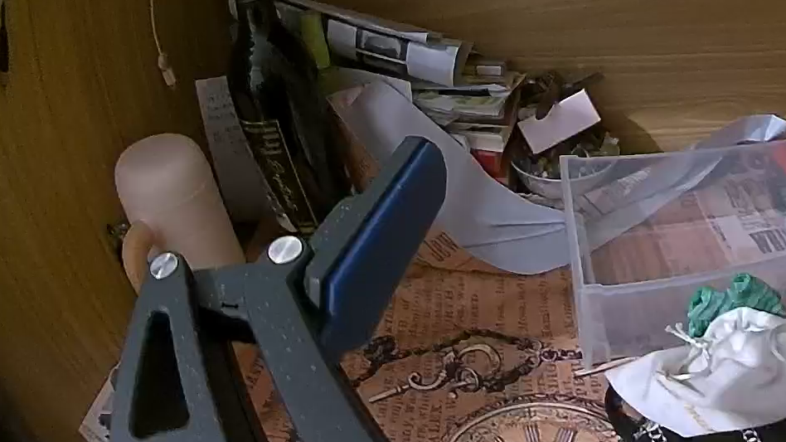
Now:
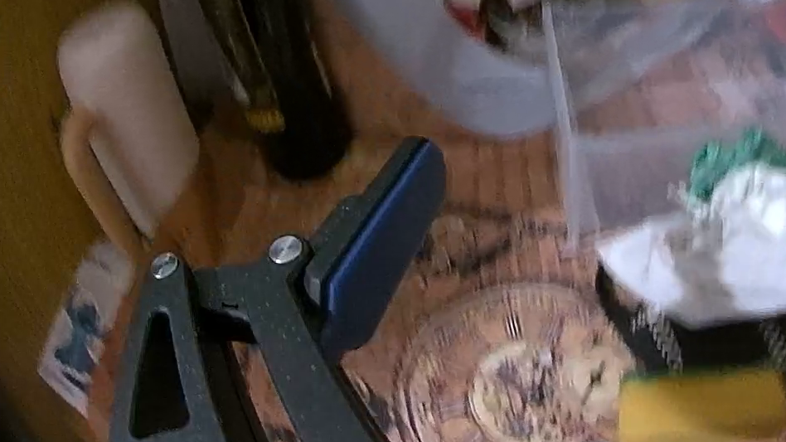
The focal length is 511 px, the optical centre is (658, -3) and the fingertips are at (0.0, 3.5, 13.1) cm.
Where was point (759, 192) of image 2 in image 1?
[747, 328]
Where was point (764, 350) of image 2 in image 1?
out of view
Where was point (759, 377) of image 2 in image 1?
out of view
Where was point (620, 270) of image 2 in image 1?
[625, 391]
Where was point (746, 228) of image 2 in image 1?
[734, 357]
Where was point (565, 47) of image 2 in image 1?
[581, 189]
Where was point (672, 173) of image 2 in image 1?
[676, 309]
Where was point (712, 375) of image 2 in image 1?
out of view
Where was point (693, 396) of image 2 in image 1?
out of view
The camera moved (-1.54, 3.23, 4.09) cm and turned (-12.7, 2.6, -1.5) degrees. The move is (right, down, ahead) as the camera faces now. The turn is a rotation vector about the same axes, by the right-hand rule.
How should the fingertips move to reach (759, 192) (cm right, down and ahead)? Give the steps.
Same point in image 1: (747, 328)
Lens distortion: too large to triangulate
Estimated depth ≈ 20.3 cm
Right of the camera ≈ 4.3 cm
Down from the camera ≈ 8.3 cm
Offset = (right, down, depth) − fingertips = (4.3, 8.3, 20.3) − (0.0, 3.5, 13.1) = (4.3, 4.8, 7.2) cm
Would the fingertips close on that exact spot? no
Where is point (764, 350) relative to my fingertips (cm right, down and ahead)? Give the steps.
Same point in image 1: out of view, so can't triangulate
Estimated depth ≈ 18.0 cm
Right of the camera ≈ 4.6 cm
Down from the camera ≈ 15.4 cm
Offset = (right, down, depth) − fingertips = (4.6, 15.4, 18.0) − (0.0, 3.5, 13.1) = (4.6, 11.9, 4.9) cm
Would the fingertips close on that exact spot? no
